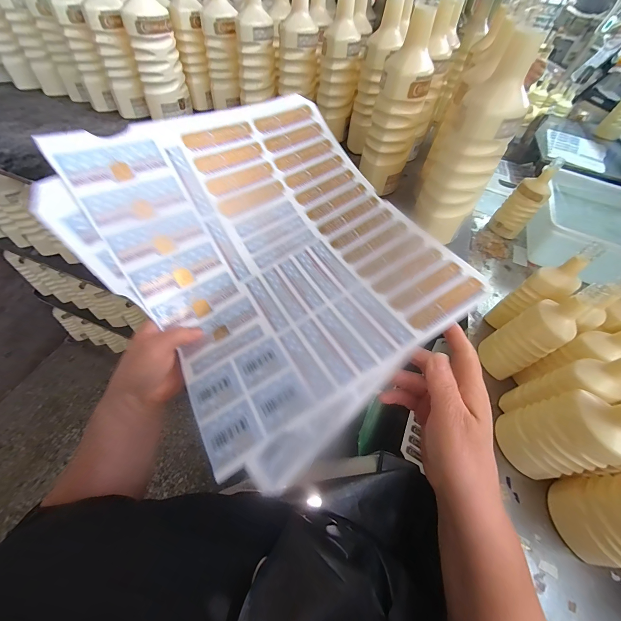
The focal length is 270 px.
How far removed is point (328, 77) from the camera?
0.517m

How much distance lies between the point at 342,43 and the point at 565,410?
2.326 ft

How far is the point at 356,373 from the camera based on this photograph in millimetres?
254

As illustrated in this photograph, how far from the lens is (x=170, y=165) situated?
1.055ft

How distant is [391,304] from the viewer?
291 mm

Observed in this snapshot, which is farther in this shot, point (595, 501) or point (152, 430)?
point (595, 501)

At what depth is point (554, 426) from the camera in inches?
16.28

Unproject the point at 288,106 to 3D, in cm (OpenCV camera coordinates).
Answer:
(-3.2, -29.9, 39.1)

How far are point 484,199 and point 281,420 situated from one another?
1287mm

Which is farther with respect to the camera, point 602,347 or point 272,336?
point 602,347

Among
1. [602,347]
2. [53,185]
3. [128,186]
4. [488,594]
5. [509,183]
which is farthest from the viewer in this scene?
[509,183]

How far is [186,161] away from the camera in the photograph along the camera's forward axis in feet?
1.078

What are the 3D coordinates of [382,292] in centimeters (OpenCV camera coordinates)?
(8.2, -2.0, 30.2)

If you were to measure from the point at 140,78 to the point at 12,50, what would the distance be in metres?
0.353

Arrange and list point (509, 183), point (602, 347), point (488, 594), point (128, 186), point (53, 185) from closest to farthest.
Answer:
point (488, 594) → point (53, 185) → point (128, 186) → point (602, 347) → point (509, 183)

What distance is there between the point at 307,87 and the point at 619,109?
6.099 ft

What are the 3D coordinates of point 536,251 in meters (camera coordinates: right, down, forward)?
(0.725, -0.189, 0.856)

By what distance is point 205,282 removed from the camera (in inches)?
13.13

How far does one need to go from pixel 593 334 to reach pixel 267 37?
0.835 metres

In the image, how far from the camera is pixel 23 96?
0.595 metres

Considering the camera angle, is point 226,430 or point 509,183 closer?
point 226,430

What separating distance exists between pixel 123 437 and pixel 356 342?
0.916ft

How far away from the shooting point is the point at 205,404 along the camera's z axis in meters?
0.263
